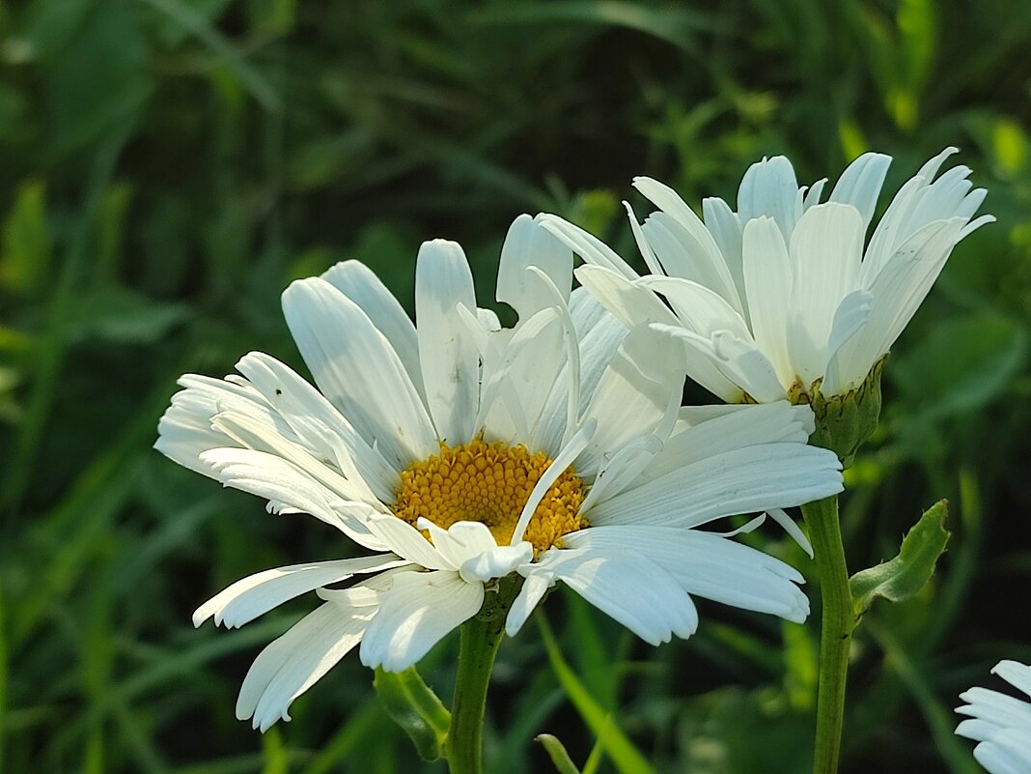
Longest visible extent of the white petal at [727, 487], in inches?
1.1
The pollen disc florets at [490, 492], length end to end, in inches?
0.9
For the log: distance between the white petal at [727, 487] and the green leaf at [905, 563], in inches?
1.0
